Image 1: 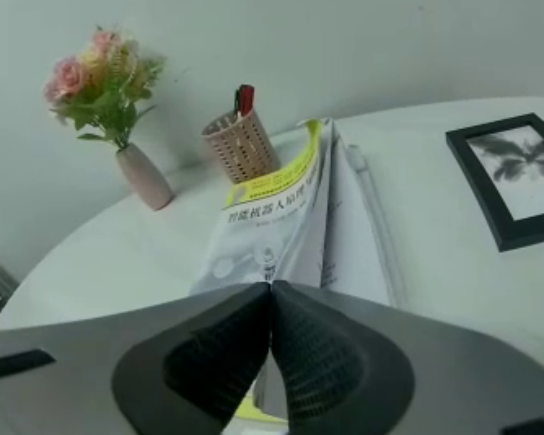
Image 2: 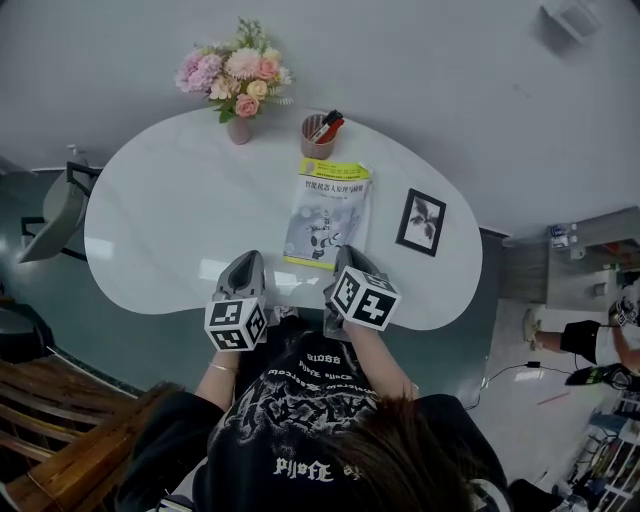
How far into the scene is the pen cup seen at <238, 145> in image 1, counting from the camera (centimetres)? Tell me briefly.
Maybe 32.3 cm.
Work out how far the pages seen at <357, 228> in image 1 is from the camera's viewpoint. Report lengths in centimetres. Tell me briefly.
20.9 cm.
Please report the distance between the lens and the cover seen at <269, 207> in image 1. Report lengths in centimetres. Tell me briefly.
Looks like 28.4 cm.
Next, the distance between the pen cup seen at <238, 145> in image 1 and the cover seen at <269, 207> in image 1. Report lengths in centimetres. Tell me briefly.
Approximately 10.4 cm.
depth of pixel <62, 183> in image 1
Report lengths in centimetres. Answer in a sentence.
It's roughly 63.7 cm from the lens.
